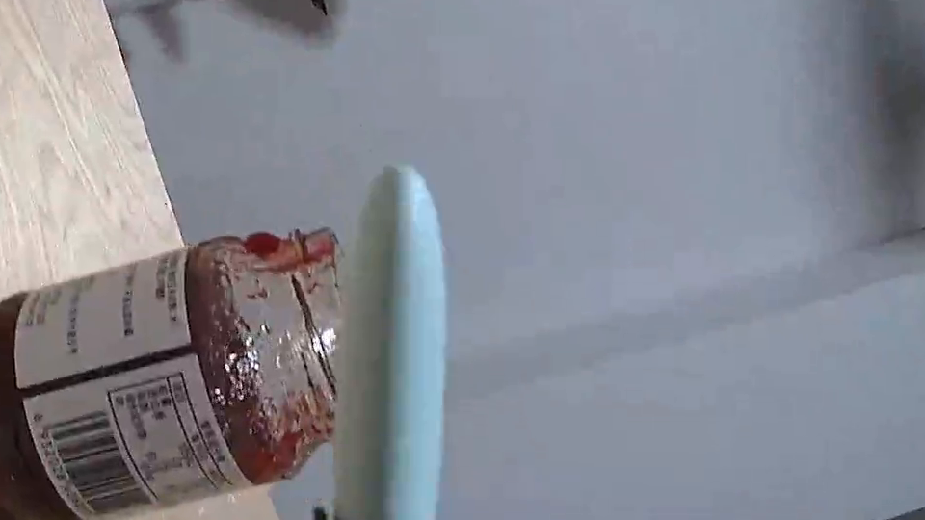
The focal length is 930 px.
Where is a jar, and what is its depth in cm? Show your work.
Pixel: (175, 376)
Opposite edges: (117, 267), (178, 503)
Span in pixels = sqrt((178 - 117)^2 + (503 - 267)^2) = 244 px
True span ≈ 5.3 cm
Distance = focal length * true span / span in pixels = 930 * 5.3 / 244 = 20.2 cm
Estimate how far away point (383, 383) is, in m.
0.11
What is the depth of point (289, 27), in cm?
166.6
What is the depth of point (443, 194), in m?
1.76
